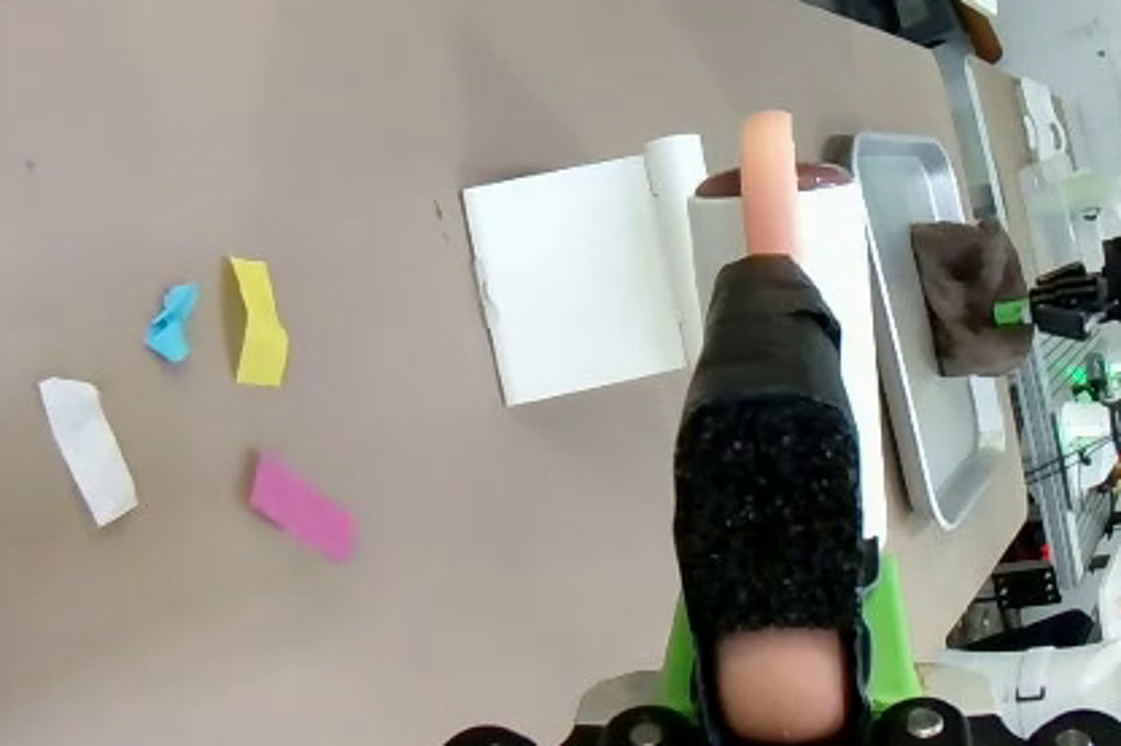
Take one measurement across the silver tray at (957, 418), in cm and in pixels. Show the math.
Physical span: about 36.6 cm
Opposite edges: (893, 135), (963, 519)
Span in pixels = sqrt((963 - 893)^2 + (519 - 135)^2) = 390 px
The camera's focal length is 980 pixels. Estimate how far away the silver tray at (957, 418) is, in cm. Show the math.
Distance = focal length * physical span / span in pixels = 980 * 36.6 / 390 = 92.0 cm
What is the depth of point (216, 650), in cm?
29.4
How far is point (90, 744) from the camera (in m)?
0.24
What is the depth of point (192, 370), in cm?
31.0
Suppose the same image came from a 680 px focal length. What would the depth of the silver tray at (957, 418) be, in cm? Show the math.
Distance = focal length * physical span / span in pixels = 680 * 36.6 / 390 = 63.8 cm
